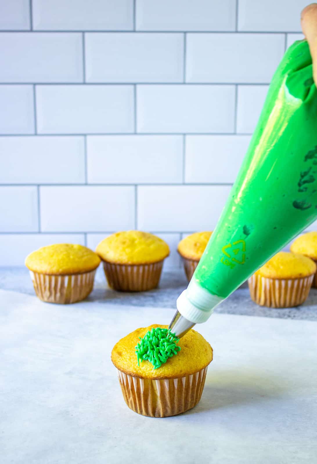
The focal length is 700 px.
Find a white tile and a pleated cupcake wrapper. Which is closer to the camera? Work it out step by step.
White tile: at (233, 57), depth ≈ 89.7 cm
Pleated cupcake wrapper: at (162, 394), depth ≈ 59.1 cm
Depths: 59.1 < 89.7
Closer to the camera: pleated cupcake wrapper
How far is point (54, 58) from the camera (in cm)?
89.3
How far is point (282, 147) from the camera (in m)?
0.467
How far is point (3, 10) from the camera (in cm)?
88.0
